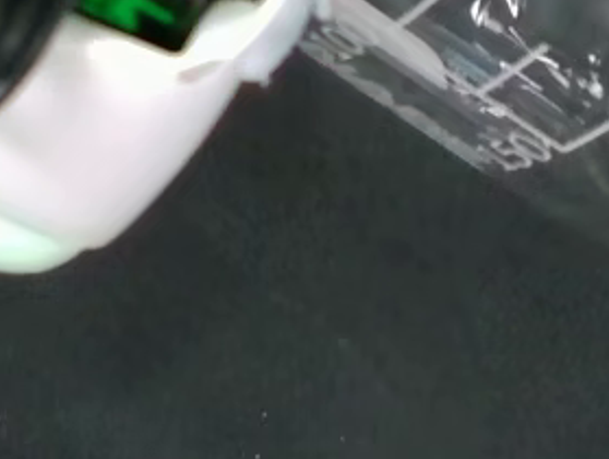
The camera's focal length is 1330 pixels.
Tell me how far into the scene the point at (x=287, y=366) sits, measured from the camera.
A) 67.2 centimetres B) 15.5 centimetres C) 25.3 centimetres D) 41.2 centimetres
C
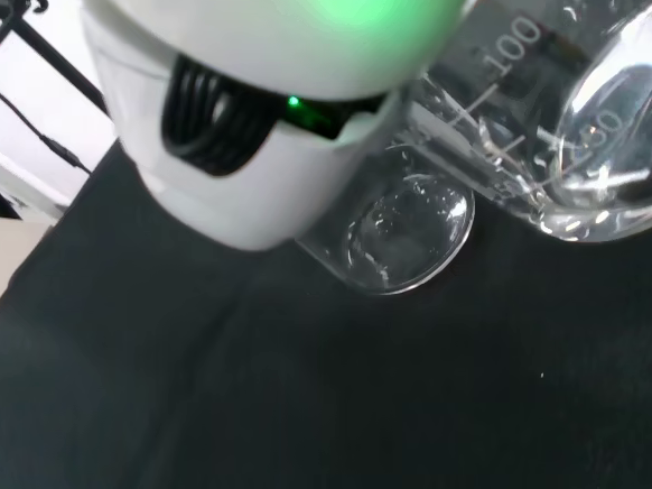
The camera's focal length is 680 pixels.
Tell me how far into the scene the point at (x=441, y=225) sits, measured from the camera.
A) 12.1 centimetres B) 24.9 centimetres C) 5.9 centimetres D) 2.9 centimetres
B
